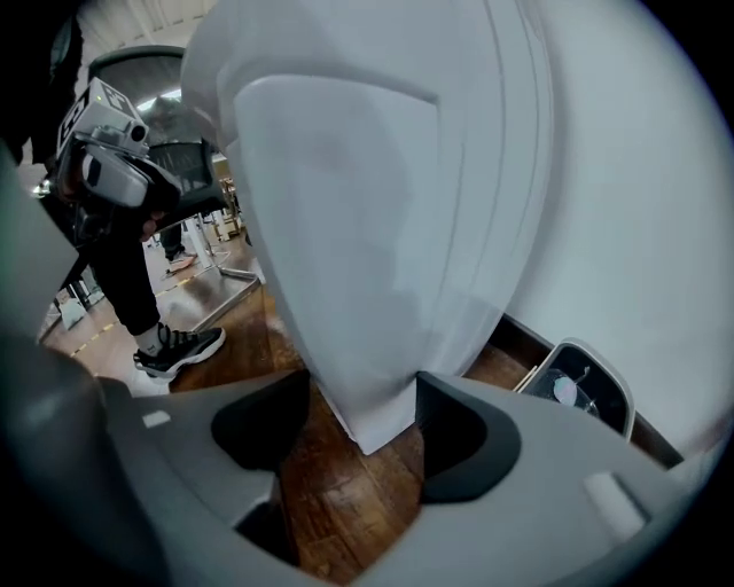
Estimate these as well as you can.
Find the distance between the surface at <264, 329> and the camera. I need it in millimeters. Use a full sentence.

Seen from the camera, the surface at <264, 329> lies at a depth of 489 millimeters.

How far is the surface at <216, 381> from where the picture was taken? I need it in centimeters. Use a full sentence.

From where the picture was taken, the surface at <216, 381> is about 33.3 centimeters away.

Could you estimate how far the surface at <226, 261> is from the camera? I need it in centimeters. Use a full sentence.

The range from the camera to the surface at <226, 261> is 100.7 centimeters.

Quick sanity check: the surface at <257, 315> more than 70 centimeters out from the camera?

No

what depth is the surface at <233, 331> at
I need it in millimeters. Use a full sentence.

The camera sees the surface at <233, 331> at a depth of 482 millimeters.

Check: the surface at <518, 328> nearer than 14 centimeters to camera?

No

